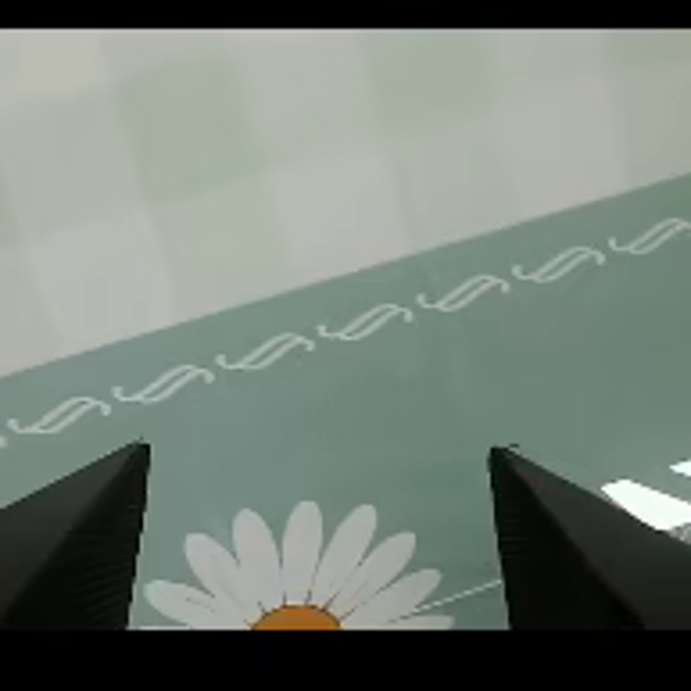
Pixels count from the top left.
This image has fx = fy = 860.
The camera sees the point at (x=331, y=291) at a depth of 0.28 meters.
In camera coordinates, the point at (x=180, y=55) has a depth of 0.26 meters.
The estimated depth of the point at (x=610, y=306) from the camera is 0.30 meters.
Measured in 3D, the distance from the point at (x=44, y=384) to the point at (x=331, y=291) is 0.10 meters.
